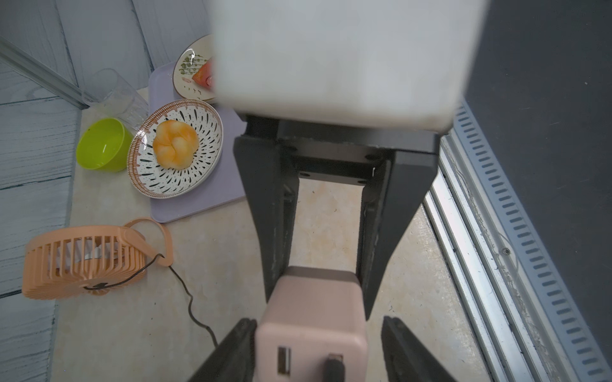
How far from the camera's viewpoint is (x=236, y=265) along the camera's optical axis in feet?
1.205

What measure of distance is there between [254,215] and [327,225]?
0.888ft

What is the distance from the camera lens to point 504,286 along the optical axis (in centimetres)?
29.8

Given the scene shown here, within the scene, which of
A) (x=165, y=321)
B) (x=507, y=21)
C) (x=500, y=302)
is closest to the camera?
(x=500, y=302)

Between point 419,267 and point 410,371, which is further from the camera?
point 419,267

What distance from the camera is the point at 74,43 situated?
18.09 inches

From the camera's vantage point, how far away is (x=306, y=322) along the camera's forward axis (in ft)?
0.255

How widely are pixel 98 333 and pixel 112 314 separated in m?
0.036

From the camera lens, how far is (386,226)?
3.72 inches

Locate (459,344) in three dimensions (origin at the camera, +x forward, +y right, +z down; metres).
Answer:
(0.292, 0.200, 0.183)

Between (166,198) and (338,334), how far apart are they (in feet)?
1.495

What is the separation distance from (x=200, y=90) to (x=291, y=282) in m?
0.508

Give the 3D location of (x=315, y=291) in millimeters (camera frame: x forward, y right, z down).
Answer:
(93, 1, 37)

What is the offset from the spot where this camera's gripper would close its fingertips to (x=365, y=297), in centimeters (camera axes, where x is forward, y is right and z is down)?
(0.8, 2.5, -0.7)

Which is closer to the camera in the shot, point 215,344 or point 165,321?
point 215,344

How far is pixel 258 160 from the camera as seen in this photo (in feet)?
0.298

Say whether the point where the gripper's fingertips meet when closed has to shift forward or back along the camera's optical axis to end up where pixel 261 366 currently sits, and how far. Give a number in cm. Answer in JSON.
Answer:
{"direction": "back", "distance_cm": 1.7}

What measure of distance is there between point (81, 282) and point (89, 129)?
0.325m

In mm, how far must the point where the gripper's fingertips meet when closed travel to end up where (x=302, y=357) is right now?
21

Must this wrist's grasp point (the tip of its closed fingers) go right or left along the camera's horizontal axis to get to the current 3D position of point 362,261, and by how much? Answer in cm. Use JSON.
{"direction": "right", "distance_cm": 2.6}

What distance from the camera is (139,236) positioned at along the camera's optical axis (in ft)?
1.108

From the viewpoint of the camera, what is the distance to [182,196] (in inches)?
16.28

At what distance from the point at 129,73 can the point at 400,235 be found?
0.729 metres

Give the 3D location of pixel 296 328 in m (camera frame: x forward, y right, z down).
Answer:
(0.075, -0.006, 0.042)

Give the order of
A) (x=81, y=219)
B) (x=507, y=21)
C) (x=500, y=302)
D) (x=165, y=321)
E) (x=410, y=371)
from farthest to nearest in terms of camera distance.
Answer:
(x=81, y=219), (x=507, y=21), (x=165, y=321), (x=500, y=302), (x=410, y=371)

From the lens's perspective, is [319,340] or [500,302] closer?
[319,340]

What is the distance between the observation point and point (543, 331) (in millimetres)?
277
